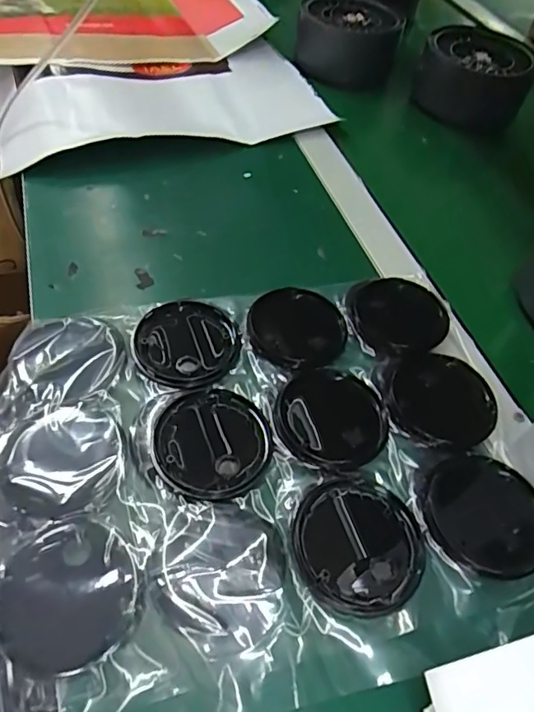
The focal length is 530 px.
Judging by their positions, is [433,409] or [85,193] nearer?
[433,409]

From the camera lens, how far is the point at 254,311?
0.418 m

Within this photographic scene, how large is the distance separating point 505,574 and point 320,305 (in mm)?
224

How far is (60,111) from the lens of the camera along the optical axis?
546 mm

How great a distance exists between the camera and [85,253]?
45.6cm

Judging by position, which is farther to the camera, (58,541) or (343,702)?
(58,541)

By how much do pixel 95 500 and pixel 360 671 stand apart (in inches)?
6.87

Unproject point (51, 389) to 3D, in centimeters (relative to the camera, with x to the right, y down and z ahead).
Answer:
(-14.9, 2.3, 36.3)

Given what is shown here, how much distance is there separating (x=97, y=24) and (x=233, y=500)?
678 millimetres

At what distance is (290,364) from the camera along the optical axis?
39.3 cm

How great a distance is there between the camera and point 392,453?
357 mm

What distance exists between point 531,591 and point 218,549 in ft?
0.602

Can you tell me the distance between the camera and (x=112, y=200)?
51.4 centimetres

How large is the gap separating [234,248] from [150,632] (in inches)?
12.95

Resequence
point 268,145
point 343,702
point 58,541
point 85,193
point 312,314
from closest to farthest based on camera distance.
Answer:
point 343,702, point 58,541, point 312,314, point 85,193, point 268,145

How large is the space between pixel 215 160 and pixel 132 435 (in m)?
0.348

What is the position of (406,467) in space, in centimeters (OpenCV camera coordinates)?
(9.3, 7.4, 35.4)

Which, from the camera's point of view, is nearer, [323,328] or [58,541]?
[58,541]

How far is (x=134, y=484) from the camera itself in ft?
1.055

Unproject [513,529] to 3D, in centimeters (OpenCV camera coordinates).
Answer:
(15.3, 10.8, 33.2)

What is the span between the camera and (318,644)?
285 mm

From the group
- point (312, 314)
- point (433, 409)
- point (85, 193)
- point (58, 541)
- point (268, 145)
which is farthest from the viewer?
point (268, 145)

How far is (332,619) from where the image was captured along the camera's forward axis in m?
0.291
